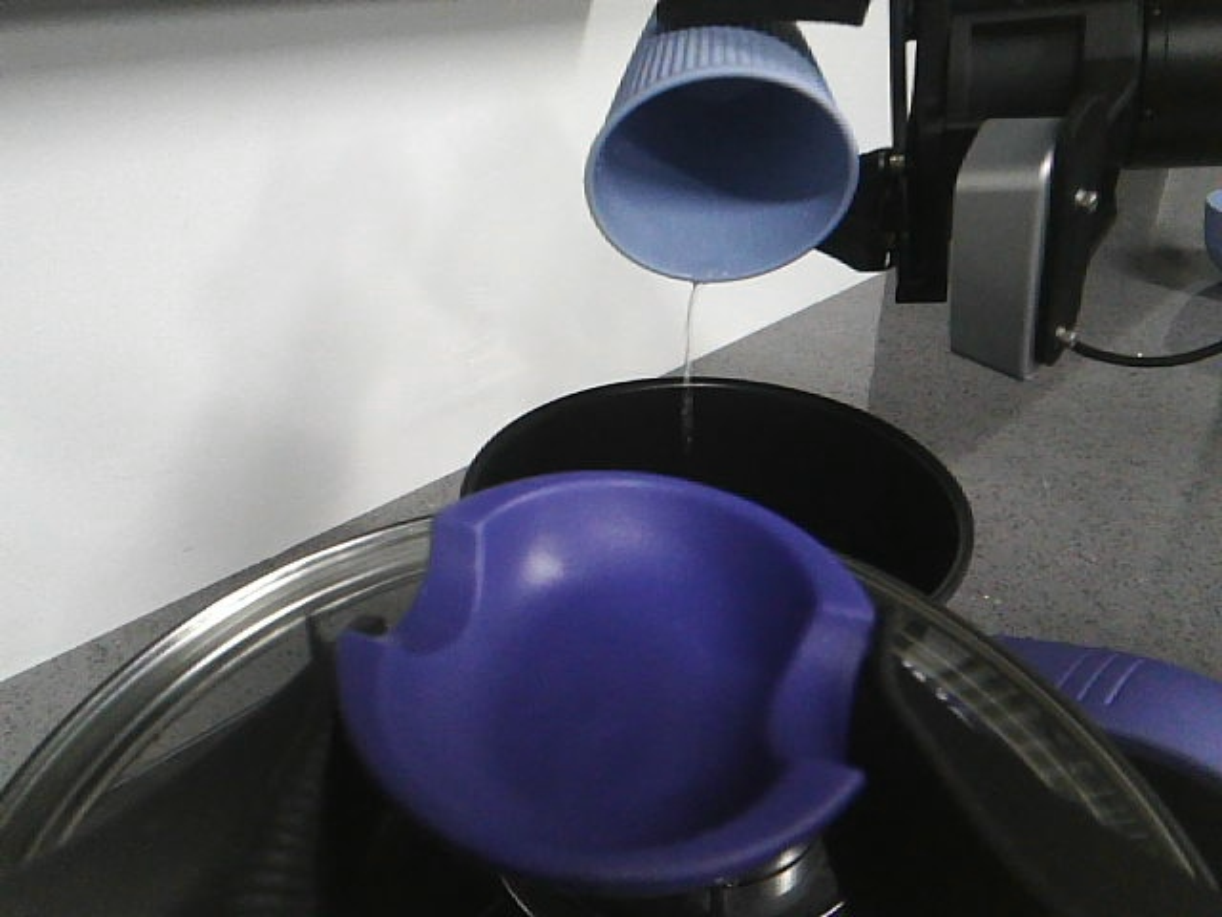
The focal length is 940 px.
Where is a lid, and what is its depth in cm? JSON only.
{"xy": [611, 688], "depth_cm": 10.6}
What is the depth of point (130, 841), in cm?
6.6
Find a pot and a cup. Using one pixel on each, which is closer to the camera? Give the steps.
Pot: at (764, 459), depth ≈ 41.0 cm
Cup: at (722, 140), depth ≈ 33.9 cm
Compare the depths: 33.9 < 41.0
Closer: cup
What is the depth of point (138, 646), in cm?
45.6
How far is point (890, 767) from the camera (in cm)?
8.9
